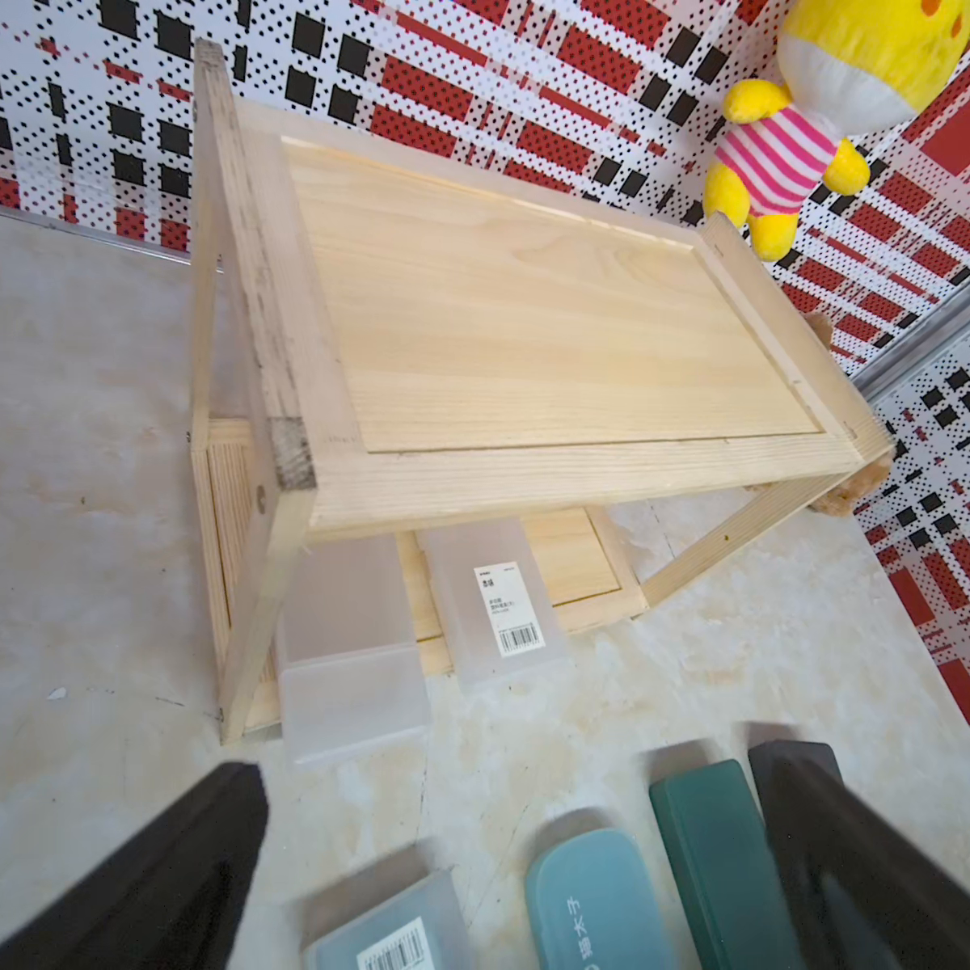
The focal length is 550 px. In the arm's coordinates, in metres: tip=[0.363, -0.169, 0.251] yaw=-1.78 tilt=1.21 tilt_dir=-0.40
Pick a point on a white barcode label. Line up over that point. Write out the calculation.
White barcode label: at (517, 631)
Going straight down, the gripper lands at: (291, 903)
Offset right in the image ≈ 0.098 m
Offset up in the image ≈ 0.128 m
Image right, in the arm's axes = (cos(yaw), sin(yaw)) = (cos(-1.78), sin(-1.78)) = (-0.208, -0.978)
Image up, in the arm's axes = (-sin(yaw), cos(yaw)) = (0.978, -0.208)
Move = offset right × image right + offset up × image up = 0.098 × (-0.208, -0.978) + 0.128 × (0.978, -0.208) = (0.105, -0.122) m
Goal = tip + move = (0.363, -0.169) + (0.105, -0.122) = (0.468, -0.291) m
Distance to move = √(0.105² + (-0.122)²) = 0.161 m
Lined up to begin with (within 0.02 m)? 0.161 ≥ 0.02, so no
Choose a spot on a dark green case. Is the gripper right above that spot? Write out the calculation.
Dark green case: at (706, 810)
Going straight down, the gripper lands at: (291, 903)
Offset right in the image ≈ 0.254 m
Offset up in the image ≈ 0.053 m
Image right, in the arm's axes = (cos(yaw), sin(yaw)) = (cos(-1.78), sin(-1.78)) = (-0.208, -0.978)
Image up, in the arm's axes = (-sin(yaw), cos(yaw)) = (0.978, -0.208)
Move = offset right × image right + offset up × image up = 0.254 × (-0.208, -0.978) + 0.053 × (0.978, -0.208) = (-0.001, -0.259) m
Goal = tip + move = (0.363, -0.169) + (-0.001, -0.259) = (0.362, -0.428) m
Distance to move = √((-0.001)² + (-0.259)²) = 0.259 m
Lined up (within 0.02 m)? 0.259 ≥ 0.02, so no
